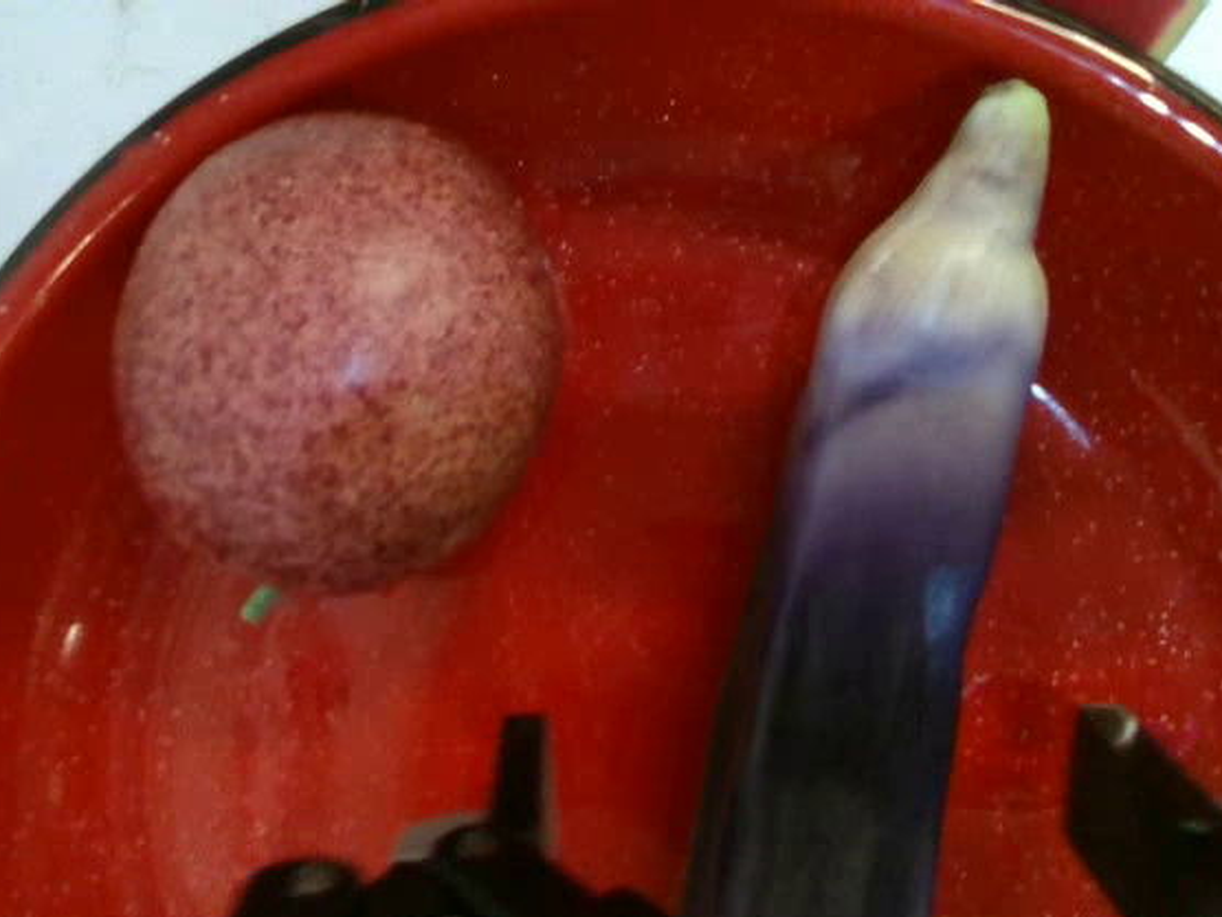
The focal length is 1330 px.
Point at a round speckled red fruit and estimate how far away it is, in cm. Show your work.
Position in the image: (332, 352)
Edge pixels: (259, 576), (411, 122)
Size in the image = sqrt((411 - 259)**2 + (576 - 122)**2) = 479 px
Actual size ~ 6.5 cm
Depth = focal length * actual size / size in the image = 1330 * 6.5 / 479 = 18.0 cm
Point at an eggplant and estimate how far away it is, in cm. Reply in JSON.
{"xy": [871, 638], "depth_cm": 18.4}
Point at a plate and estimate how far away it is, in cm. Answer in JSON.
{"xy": [36, 836], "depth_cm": 22.0}
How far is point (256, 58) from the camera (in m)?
0.186
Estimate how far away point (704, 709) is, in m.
0.220
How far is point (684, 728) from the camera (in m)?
0.220
